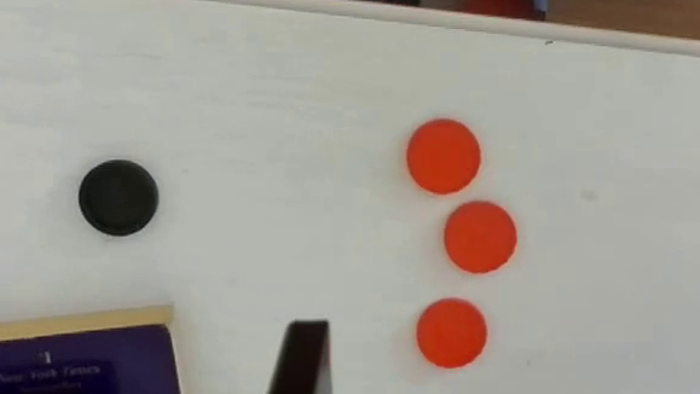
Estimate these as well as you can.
- What's the camera depth reading for the point at (484, 308) in inches?
= 15.6
- What's the distance to the point at (134, 135) from the camera position in inches?
= 14.9
- How far back from the lens is the point at (340, 351) in inches?
= 15.6
- So how far is the point at (307, 171) from the point at (340, 351) in inches?
= 3.3
